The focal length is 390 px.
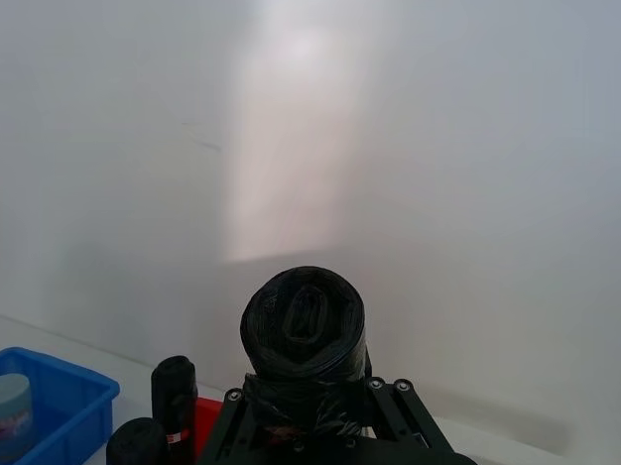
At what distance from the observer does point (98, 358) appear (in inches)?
23.70

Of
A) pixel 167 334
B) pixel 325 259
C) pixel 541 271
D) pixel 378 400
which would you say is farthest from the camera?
pixel 167 334

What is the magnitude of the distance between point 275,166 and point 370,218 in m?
0.126

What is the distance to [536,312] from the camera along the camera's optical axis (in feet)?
1.340

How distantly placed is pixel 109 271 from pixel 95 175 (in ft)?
0.466

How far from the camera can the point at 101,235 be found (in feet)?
1.845

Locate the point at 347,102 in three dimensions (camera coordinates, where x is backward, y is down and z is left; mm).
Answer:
(-414, -137, -39)

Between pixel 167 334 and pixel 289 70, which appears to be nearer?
pixel 289 70

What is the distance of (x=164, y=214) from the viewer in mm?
522

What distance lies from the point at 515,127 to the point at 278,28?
0.261 meters

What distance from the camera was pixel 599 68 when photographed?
0.338 meters

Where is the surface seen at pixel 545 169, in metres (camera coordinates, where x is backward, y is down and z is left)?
(-0.372, -0.061, -0.224)

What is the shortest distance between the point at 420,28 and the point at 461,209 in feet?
0.600

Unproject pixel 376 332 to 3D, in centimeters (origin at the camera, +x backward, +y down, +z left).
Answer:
(-47.3, 12.1, -8.0)

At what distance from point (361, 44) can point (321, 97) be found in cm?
6.6

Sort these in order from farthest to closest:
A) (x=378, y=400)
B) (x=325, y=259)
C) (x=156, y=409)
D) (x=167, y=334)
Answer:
(x=167, y=334) → (x=325, y=259) → (x=156, y=409) → (x=378, y=400)

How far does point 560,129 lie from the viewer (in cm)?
35.9

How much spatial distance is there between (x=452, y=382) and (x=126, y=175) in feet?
1.611

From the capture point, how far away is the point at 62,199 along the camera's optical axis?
566 mm

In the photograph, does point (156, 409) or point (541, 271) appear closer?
point (156, 409)

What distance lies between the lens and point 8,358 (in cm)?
48.6

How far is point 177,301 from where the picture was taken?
553 mm

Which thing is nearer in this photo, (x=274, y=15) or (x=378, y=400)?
(x=378, y=400)
